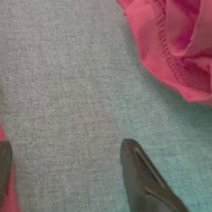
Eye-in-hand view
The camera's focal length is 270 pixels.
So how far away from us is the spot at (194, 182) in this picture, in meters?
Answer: 0.108 m
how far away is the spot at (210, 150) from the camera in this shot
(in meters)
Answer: 0.117 m
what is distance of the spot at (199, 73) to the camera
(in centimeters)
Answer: 12.9 cm
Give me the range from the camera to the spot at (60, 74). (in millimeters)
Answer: 128 mm
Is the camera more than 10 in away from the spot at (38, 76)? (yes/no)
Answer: no
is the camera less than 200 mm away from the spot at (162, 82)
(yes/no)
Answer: yes
